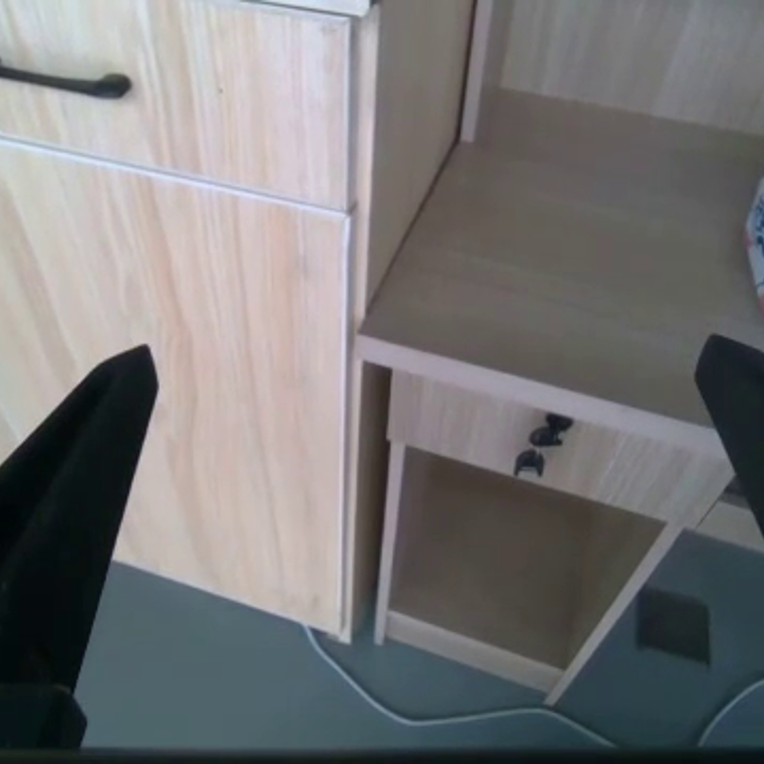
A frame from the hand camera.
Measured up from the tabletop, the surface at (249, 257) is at 5 centimetres.
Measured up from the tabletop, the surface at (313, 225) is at 9 centimetres.
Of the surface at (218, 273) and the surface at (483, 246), the surface at (218, 273) is higher.
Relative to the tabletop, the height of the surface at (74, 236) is 3 centimetres.
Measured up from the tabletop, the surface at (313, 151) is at 15 centimetres.
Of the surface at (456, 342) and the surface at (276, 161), the surface at (456, 342) is lower.
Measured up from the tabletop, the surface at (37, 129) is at 12 centimetres.
